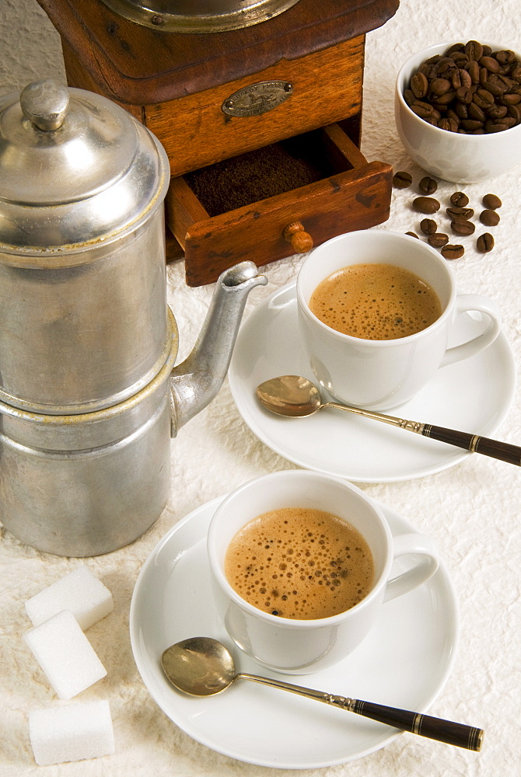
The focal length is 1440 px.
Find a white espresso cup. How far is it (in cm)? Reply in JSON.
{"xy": [319, 632], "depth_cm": 47.7}
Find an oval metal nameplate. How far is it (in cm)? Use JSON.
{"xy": [257, 98], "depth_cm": 65.3}
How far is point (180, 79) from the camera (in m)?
0.610
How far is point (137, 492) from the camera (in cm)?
55.0
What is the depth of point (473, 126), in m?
0.699
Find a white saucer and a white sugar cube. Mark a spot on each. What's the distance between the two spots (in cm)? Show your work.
White saucer: at (272, 712), depth ≈ 50.2 cm
White sugar cube: at (64, 654), depth ≈ 51.9 cm
Difference in the image plane ≈ 7.7 cm
Depth difference = 51.9 - 50.2 = 1.7 cm
Distance = sqrt(difference in the image plane^2 + depth difference^2) = sqrt(7.7^2 + 1.7^2) = 7.9 cm
